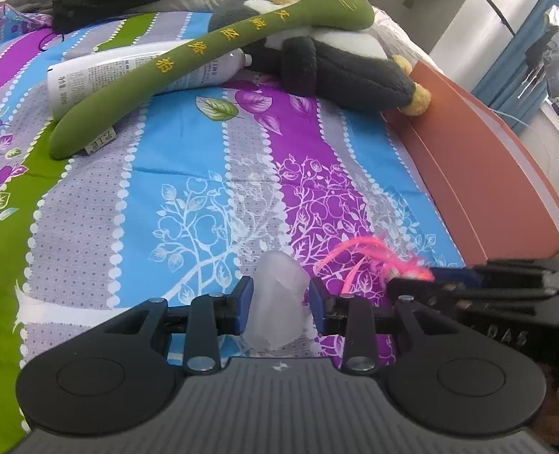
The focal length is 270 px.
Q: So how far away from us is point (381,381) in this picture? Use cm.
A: around 5.4 centimeters
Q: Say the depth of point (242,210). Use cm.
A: around 19.5 centimeters
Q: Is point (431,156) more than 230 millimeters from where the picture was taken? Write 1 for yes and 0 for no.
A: 1
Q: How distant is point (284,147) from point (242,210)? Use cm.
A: around 9.0 centimeters
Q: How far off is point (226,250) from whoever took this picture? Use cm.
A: around 17.5 centimeters
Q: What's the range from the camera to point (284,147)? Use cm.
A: around 25.0 centimeters
